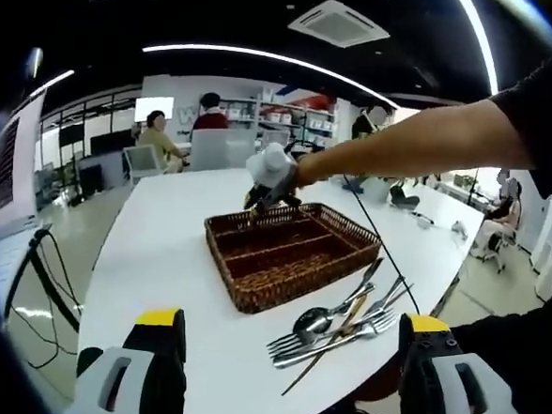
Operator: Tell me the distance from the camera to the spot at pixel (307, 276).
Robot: 30.0 centimeters
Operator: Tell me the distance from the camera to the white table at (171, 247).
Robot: 40.1 centimeters
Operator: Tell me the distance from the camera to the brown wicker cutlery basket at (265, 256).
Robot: 35.4 centimeters
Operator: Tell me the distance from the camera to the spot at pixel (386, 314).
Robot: 24.9 centimeters
